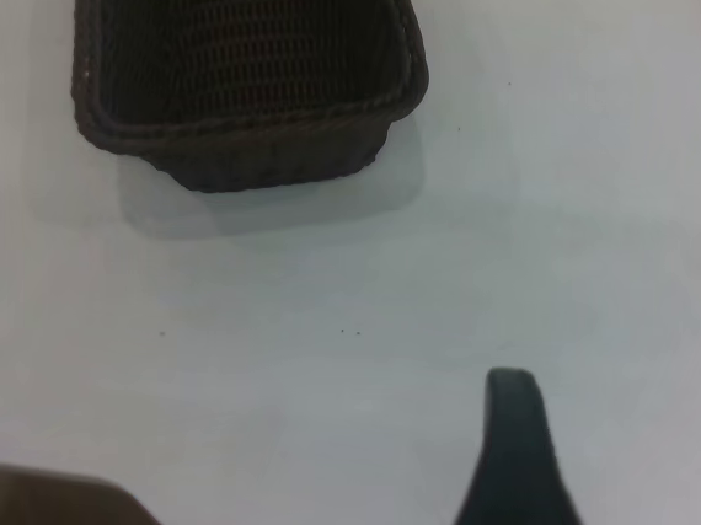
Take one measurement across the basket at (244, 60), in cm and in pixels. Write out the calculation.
Actual size ≈ 19.2 cm
Opposite edges: (74, 63), (424, 63)
Size in pixels = 424 − 74 = 350 px
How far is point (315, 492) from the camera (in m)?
0.41
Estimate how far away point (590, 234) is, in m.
0.51
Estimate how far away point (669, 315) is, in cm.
48.3
